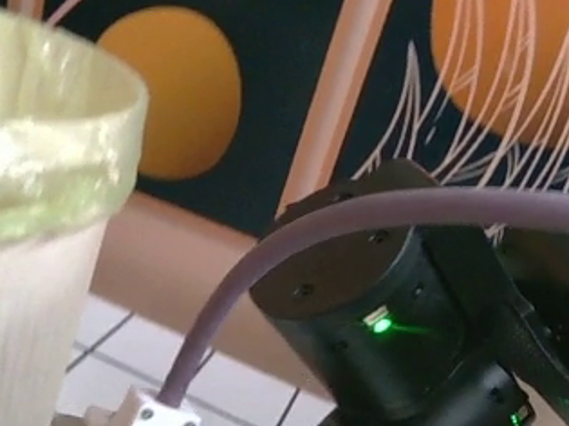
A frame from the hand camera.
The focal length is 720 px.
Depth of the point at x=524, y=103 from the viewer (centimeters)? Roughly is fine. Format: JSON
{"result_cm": 68}

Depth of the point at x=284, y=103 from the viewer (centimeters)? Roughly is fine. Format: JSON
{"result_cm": 74}

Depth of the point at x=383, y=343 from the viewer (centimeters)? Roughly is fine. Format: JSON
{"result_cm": 21}

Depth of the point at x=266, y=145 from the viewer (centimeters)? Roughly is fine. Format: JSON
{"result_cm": 76}

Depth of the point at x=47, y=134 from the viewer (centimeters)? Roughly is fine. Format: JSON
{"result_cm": 37}

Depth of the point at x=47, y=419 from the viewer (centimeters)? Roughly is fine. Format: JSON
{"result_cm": 53}

